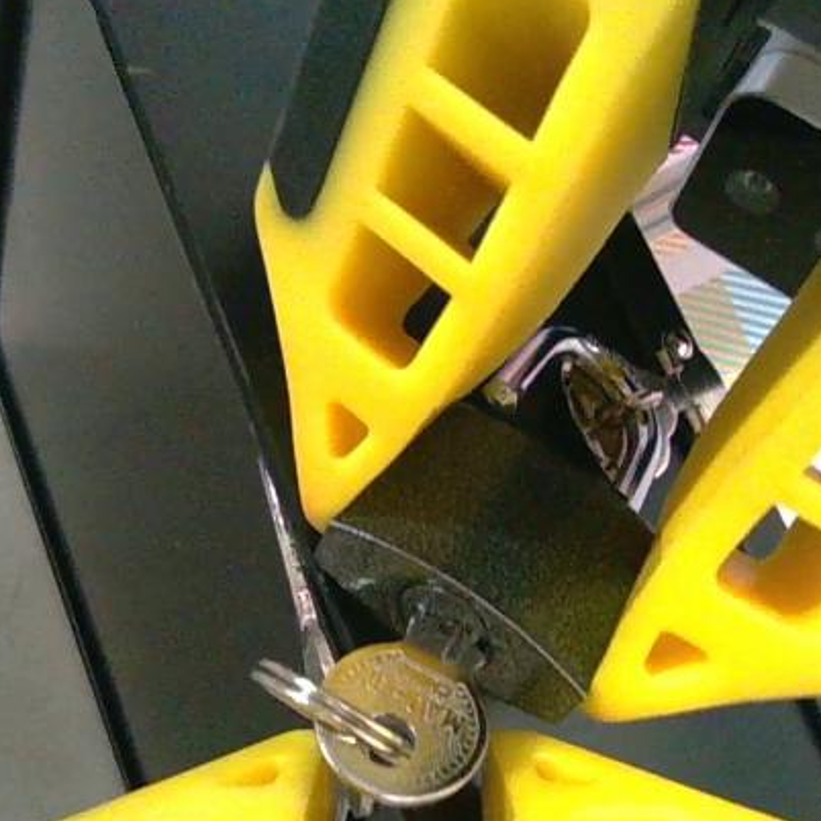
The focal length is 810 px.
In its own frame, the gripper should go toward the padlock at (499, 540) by 9 mm to the right and 29 mm up.
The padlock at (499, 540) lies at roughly 83 mm from the camera.
